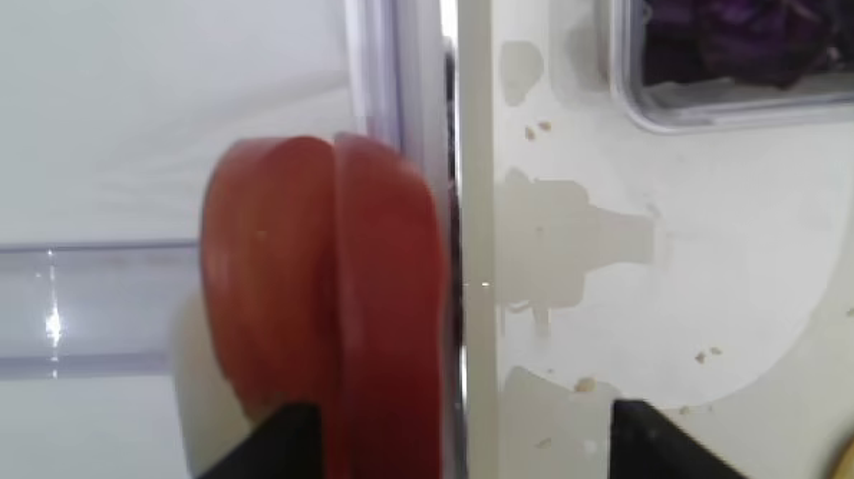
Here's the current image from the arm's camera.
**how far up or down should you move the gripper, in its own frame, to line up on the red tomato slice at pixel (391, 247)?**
Shift 3.7cm up to line up.

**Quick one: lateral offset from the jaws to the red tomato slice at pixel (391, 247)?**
1.2cm left or so.

